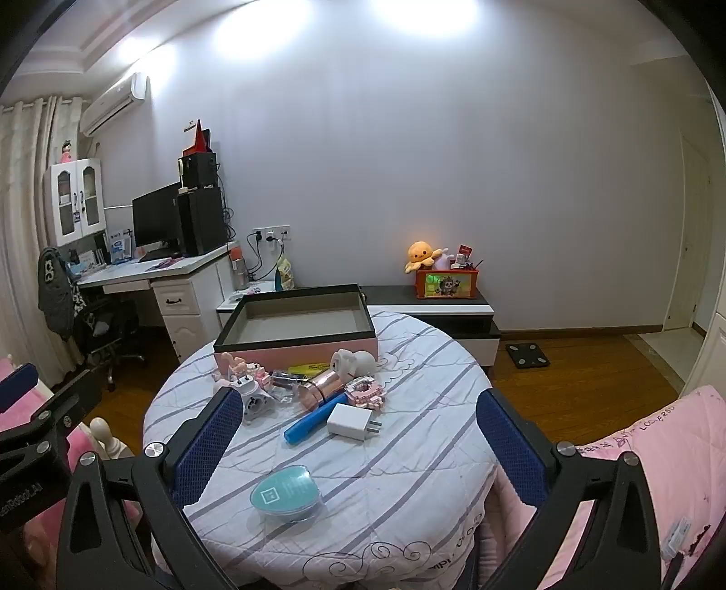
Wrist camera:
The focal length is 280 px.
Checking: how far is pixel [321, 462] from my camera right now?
approx. 0.29 m
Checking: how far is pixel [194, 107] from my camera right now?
approx. 1.25 m
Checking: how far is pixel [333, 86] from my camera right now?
approx. 1.20 m
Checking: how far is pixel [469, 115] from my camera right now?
approx. 1.20 m
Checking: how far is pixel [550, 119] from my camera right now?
approx. 1.11 m
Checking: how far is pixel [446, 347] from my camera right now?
approx. 0.49 m
